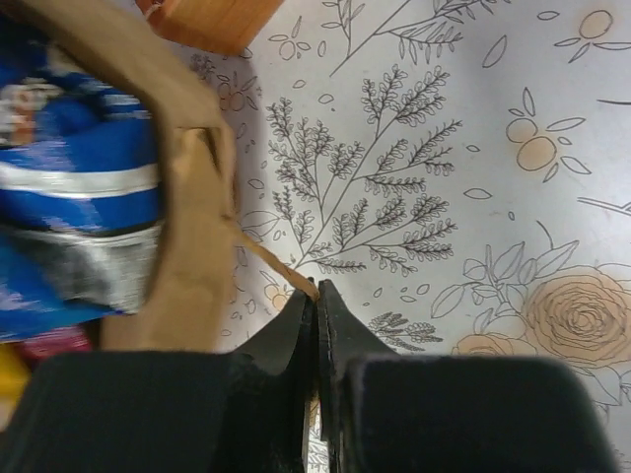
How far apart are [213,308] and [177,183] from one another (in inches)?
2.67

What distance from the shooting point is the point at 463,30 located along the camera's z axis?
140 mm

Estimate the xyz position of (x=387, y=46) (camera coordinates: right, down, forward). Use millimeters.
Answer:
(28, -78, 154)

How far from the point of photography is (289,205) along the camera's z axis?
0.193m

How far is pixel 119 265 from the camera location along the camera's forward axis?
156mm

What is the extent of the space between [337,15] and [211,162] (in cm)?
8.2

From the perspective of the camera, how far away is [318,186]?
18.3cm

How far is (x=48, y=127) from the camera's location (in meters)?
0.133

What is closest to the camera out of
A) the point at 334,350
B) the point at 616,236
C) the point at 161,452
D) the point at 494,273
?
the point at 161,452

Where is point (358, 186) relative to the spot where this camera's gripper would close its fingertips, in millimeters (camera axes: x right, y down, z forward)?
(18, -43, 24)

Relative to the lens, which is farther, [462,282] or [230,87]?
[230,87]

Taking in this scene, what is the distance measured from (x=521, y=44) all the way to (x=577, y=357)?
118 millimetres

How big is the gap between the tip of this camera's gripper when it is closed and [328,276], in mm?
43

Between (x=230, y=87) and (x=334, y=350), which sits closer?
(x=334, y=350)

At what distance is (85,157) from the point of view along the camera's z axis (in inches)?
5.41

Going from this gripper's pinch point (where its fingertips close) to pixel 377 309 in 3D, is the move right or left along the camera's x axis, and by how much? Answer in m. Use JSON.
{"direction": "right", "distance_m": 0.028}

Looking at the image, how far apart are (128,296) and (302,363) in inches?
4.70

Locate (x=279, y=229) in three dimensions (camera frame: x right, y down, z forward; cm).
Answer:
(-2.0, -0.6, 19.9)

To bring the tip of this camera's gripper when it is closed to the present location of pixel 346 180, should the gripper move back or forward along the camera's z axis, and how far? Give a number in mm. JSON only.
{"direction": "forward", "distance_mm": 26}

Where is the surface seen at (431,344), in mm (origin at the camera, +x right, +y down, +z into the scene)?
(51, 47, 175)

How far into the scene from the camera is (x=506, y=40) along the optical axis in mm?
135

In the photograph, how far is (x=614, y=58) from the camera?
0.122 metres

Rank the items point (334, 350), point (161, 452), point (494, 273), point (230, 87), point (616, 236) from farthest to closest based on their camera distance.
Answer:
point (230, 87) → point (494, 273) → point (616, 236) → point (334, 350) → point (161, 452)

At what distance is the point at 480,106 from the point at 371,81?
0.149 ft

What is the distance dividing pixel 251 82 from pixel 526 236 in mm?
141

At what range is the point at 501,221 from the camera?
5.86 inches

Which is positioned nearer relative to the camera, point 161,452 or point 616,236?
point 161,452
